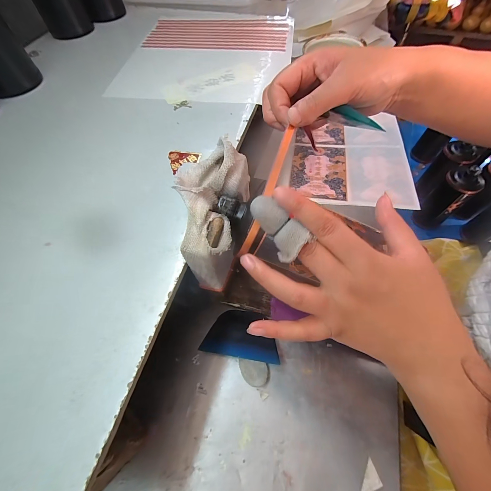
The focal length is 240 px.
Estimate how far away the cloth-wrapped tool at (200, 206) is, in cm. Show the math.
Opposite edges: (219, 138), (218, 291)
Physical size across the line of sight ≈ 14.3 cm
Size in the image = √((219 − 218)² + (291 − 138)²) = 153 px
Distance = focal length × physical size / size in the image = 240 × 14.3 / 153 = 22.4 cm
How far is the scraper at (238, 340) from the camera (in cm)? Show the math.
Opposite edges: (198, 347), (279, 362)
Physical size across the line of sight ≈ 9.7 cm
Size in the image = √((279 − 198)² + (362 − 347)²) = 82 px
Distance = focal length × physical size / size in the image = 240 × 9.7 / 82 = 28.4 cm
